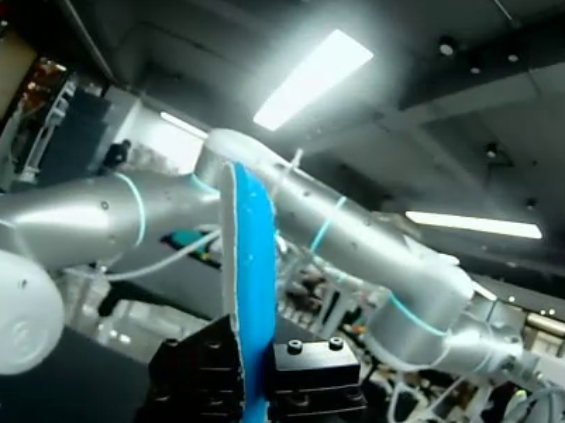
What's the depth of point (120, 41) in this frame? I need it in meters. It's 3.255 m away.
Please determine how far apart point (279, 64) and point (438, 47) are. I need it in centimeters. Roughly 167.6 cm.
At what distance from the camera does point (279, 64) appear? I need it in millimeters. About 2887 mm.
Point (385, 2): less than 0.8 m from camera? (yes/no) No.
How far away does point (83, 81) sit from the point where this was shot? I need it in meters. 3.619 m, roughly.
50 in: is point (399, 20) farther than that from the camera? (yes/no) Yes.
